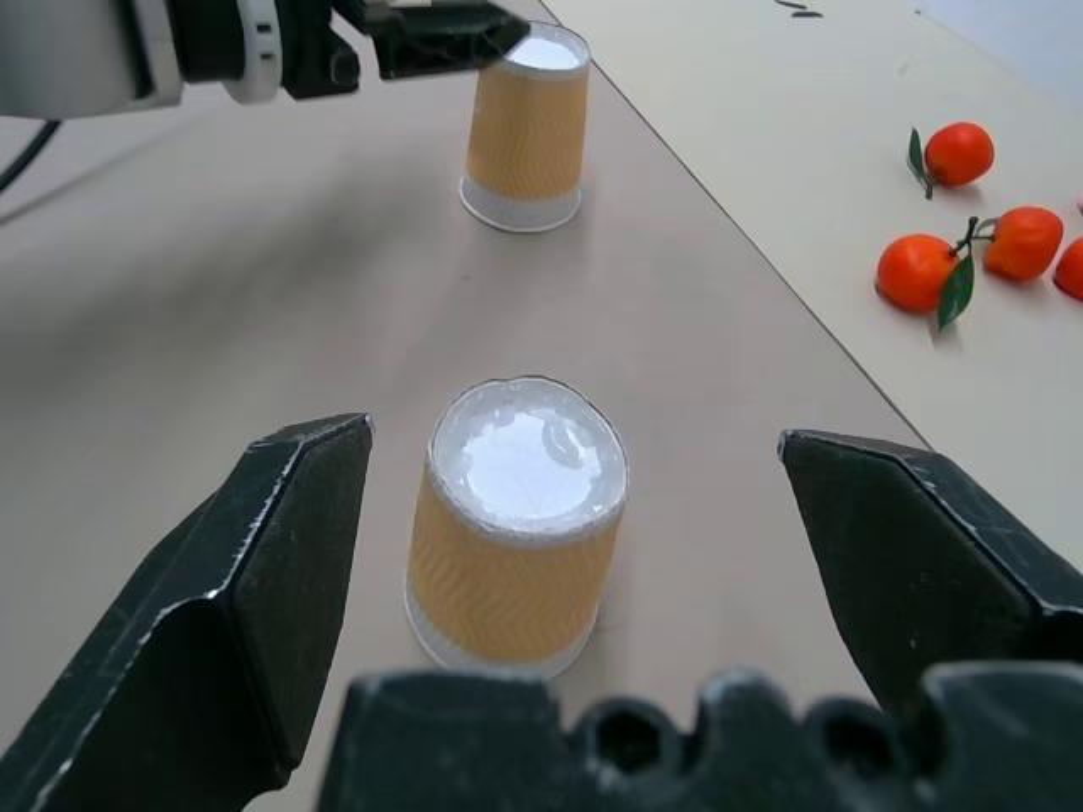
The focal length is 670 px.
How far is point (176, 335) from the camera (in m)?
0.288
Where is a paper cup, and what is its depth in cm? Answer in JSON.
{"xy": [525, 156], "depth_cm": 33.7}
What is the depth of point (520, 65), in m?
0.312
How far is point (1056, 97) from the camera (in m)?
0.581
